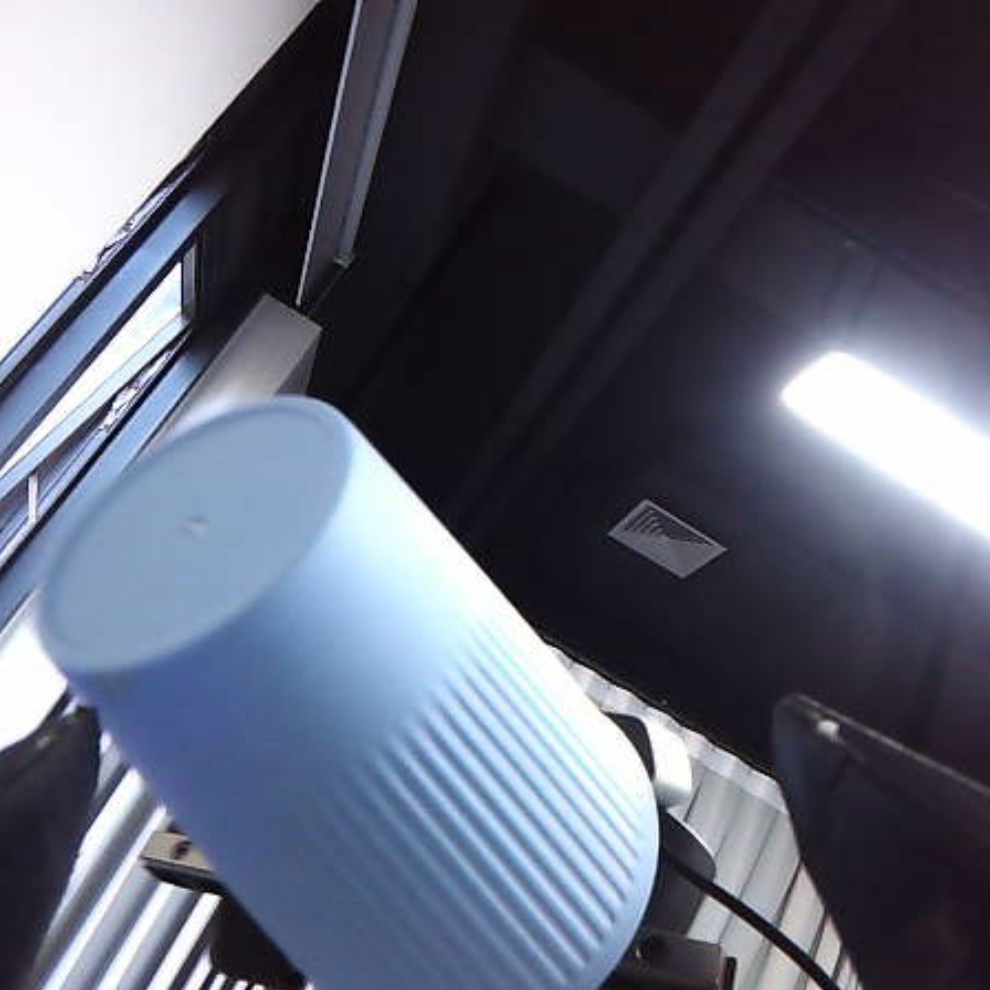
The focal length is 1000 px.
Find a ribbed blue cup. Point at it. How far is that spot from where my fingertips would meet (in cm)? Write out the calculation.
Where the fingertips would meet: at (437, 734), depth ≈ 13.3 cm
Ribbed blue cup: at (390, 767), depth ≈ 13.0 cm
Forward = object depth - fingertip depth = 13.0 - 13.3 = -0.3 cm
Right of the fingertips ≈ -0.6 cm
Down from the fingertips ≈ 0.4 cm
Straight-line distance = √(forward² + right² + down²) = √((-0.3)² + (-0.6)² + 0.4²) = 0.8 cm
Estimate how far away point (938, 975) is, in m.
0.10
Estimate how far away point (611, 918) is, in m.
0.14
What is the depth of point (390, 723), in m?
0.13
